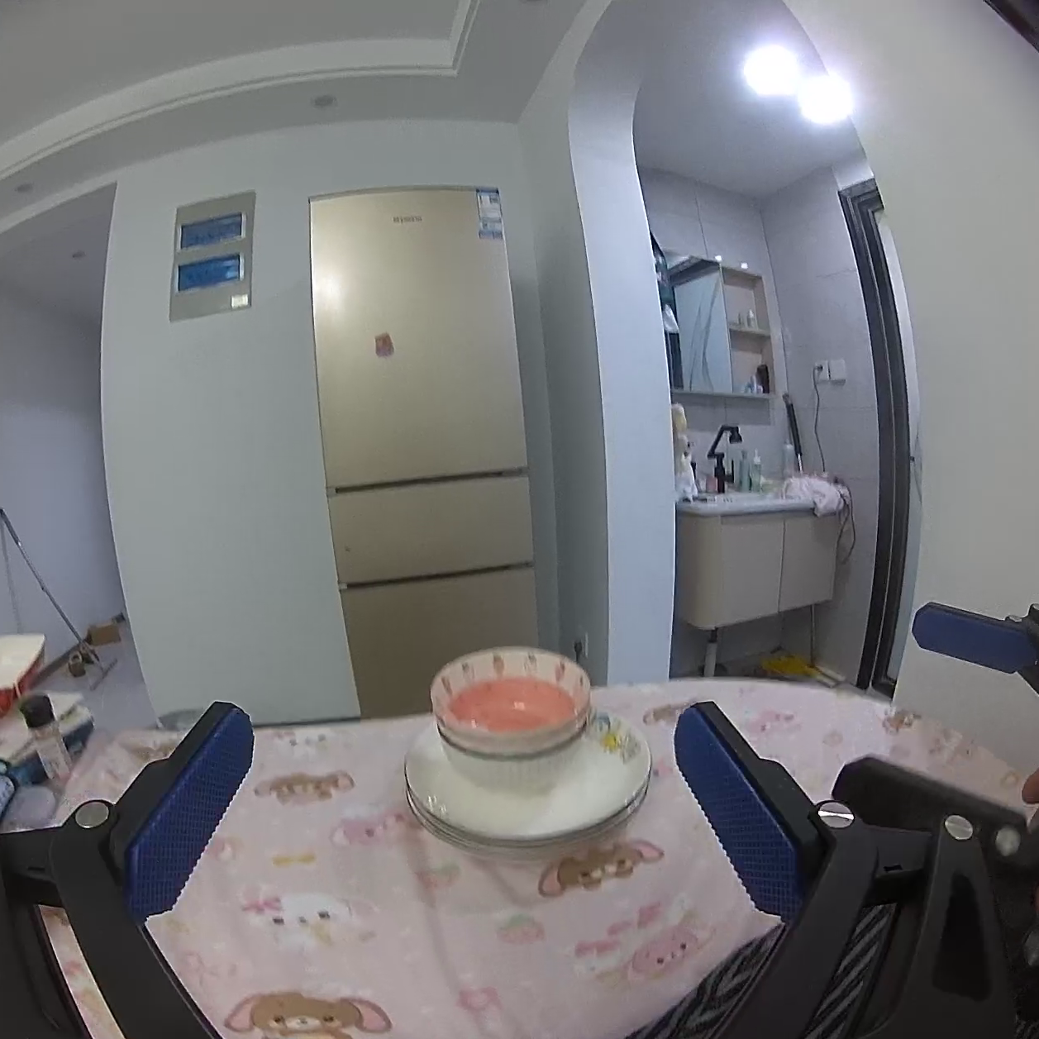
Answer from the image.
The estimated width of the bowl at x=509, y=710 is eleven centimetres.
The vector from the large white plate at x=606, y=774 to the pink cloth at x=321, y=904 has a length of twenty-six centimetres.
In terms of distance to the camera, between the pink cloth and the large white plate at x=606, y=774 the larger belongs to the large white plate.
